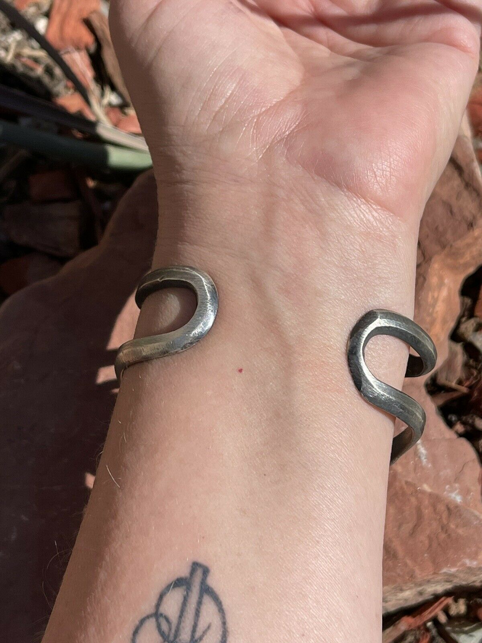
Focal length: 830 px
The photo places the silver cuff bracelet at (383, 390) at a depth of 6 inches.
